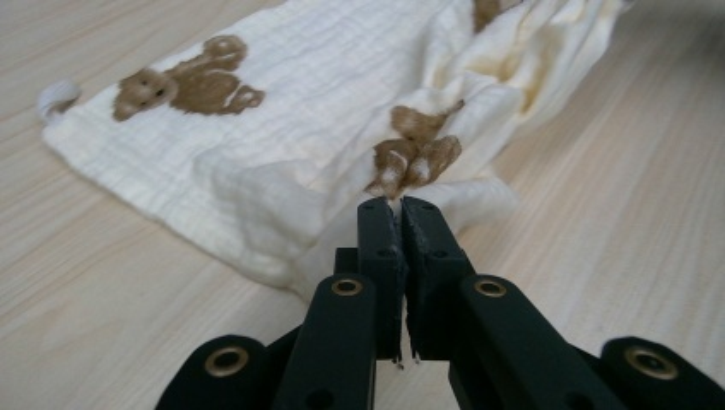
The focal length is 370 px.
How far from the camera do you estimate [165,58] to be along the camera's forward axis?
213mm

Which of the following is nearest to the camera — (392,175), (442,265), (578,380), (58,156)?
(578,380)

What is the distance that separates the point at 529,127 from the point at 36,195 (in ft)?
0.739

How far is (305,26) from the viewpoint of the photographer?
233 mm

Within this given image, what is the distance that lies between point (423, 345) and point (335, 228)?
0.176ft

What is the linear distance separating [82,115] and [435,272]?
204 mm

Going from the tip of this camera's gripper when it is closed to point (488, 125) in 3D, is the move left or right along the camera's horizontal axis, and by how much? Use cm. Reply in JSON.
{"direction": "right", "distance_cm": 4.1}

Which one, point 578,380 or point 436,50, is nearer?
point 578,380

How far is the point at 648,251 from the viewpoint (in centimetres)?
16.3

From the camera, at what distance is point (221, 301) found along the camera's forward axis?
0.478ft

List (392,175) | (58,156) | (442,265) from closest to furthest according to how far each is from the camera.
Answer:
1. (442,265)
2. (392,175)
3. (58,156)

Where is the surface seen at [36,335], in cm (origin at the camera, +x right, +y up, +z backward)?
(-12.1, -4.9, -13.7)

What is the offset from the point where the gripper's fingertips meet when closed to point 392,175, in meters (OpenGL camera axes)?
(0.000, 0.017, -0.009)

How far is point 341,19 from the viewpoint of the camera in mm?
238

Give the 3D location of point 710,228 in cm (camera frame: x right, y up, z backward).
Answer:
(16.1, -1.1, -17.1)

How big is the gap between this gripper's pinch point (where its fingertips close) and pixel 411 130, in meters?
0.049

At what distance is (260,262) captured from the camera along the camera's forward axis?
0.153 metres

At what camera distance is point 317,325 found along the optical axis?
0.062 m

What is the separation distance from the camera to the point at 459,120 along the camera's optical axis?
0.460 feet

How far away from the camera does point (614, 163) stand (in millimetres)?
187

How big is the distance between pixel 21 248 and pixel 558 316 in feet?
0.729

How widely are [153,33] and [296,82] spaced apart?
100 millimetres

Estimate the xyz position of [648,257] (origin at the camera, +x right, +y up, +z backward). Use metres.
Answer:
(0.126, -0.023, -0.162)

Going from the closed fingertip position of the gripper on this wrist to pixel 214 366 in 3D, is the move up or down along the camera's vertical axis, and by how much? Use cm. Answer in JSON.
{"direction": "down", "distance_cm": 1.7}

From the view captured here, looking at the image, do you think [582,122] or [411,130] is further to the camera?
[582,122]

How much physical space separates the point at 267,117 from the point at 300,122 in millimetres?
18

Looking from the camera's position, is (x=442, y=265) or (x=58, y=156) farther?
(x=58, y=156)
